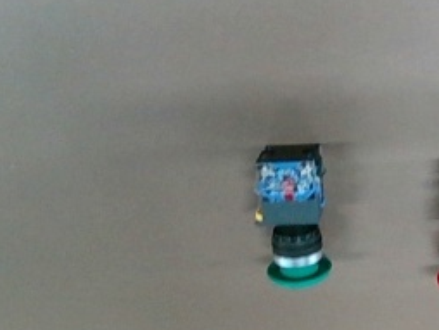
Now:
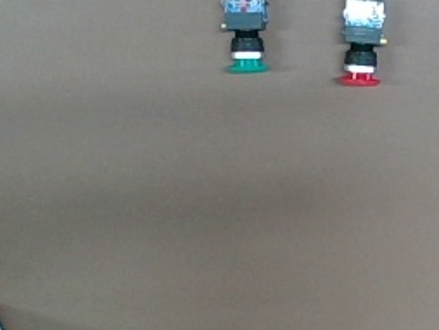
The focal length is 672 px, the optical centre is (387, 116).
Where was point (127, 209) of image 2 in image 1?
out of view
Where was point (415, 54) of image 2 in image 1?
out of view
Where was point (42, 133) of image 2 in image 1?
out of view
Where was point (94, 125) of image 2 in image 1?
out of view
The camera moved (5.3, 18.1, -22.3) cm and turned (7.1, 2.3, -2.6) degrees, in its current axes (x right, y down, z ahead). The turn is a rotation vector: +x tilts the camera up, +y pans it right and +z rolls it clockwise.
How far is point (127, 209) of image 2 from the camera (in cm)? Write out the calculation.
Match in image 1: out of view, so can't triangulate
Depth ≈ 64.7 cm
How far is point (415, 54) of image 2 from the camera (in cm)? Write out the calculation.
Match in image 1: out of view, so can't triangulate
Depth ≈ 62.1 cm
